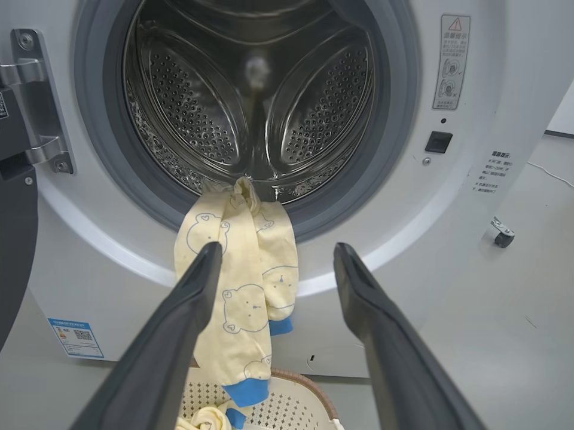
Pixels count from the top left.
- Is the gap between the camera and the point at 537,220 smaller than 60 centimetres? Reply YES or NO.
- NO.
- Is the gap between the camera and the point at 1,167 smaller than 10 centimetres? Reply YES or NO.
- NO.
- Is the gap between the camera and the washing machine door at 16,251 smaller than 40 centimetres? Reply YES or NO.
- YES.
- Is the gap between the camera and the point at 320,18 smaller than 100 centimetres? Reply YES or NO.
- YES.
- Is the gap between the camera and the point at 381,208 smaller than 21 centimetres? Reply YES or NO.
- NO.
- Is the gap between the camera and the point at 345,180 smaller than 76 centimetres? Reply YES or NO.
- YES.
